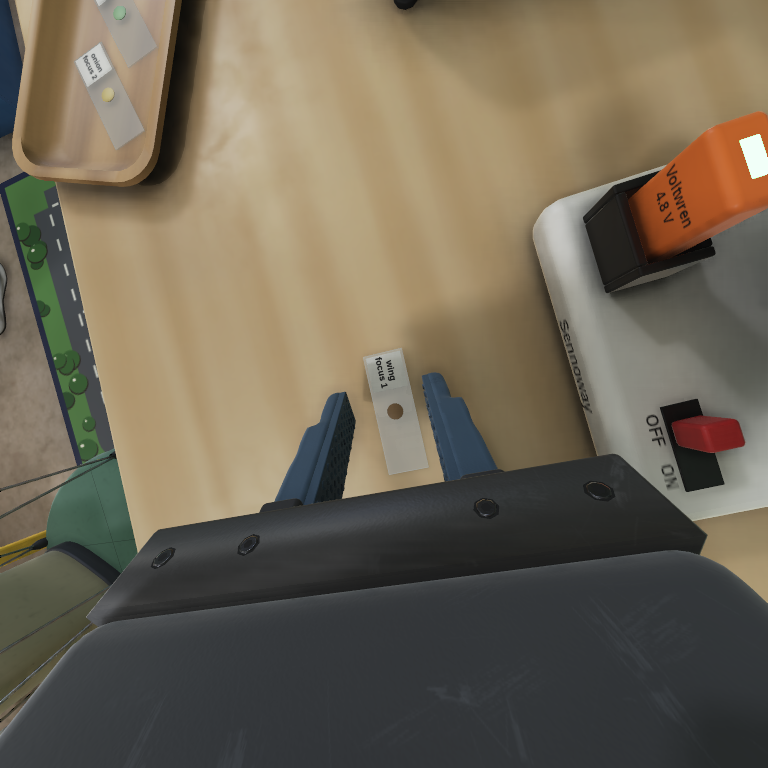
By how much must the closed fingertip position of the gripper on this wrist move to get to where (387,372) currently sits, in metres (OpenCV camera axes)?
(0.000, -0.015, 0.022)

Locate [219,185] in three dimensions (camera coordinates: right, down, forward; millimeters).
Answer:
(-111, -134, 190)

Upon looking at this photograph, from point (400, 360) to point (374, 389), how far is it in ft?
0.08

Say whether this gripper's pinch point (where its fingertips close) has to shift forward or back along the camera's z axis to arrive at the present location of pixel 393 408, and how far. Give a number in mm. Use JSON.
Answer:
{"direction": "forward", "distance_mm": 21}

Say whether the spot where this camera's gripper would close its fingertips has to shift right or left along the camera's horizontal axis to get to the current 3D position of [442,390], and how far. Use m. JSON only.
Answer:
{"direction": "right", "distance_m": 0.024}

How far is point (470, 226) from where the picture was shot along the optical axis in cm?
17.1

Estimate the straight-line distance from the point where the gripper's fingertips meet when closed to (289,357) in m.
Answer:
0.07

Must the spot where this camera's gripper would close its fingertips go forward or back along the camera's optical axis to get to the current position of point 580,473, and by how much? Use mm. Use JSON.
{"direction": "back", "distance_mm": 96}

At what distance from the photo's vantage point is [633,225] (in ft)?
0.37

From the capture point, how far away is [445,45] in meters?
0.17

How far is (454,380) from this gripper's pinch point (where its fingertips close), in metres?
0.05

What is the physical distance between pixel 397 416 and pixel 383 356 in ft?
0.12

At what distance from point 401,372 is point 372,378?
0.060 ft

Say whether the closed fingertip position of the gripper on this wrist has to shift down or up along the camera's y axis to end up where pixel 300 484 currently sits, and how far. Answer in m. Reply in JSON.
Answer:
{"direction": "down", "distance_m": 0.025}

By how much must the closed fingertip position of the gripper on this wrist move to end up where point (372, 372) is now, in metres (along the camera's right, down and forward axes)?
(-0.009, -0.015, 0.023)

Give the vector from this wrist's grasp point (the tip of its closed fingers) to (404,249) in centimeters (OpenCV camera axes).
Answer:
(1.1, -9.2, 2.3)

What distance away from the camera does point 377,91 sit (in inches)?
7.04

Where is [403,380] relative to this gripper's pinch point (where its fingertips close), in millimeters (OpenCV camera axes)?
(10, -10, 21)

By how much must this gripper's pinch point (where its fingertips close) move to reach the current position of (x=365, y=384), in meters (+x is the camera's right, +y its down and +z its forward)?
(-0.013, -0.008, 0.025)

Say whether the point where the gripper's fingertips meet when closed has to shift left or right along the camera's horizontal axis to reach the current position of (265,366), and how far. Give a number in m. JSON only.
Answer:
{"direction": "left", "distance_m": 0.080}
